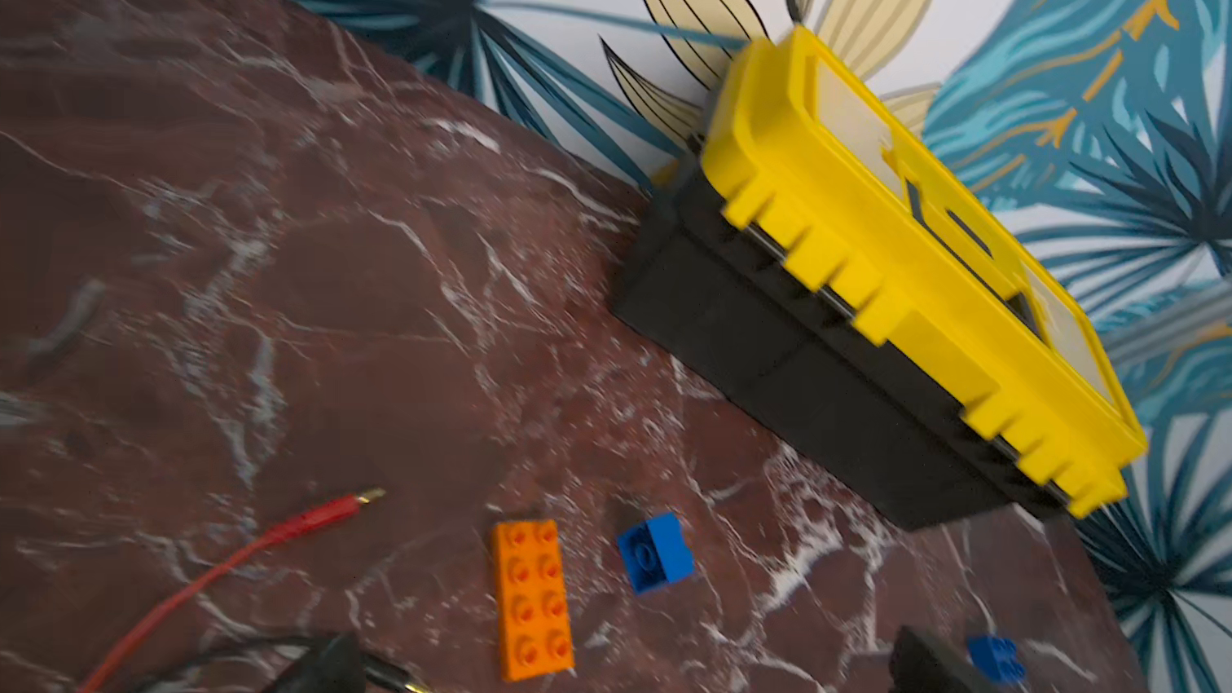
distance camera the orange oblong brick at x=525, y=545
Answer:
26.9 centimeters
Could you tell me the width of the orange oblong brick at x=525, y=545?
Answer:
3.2 centimeters
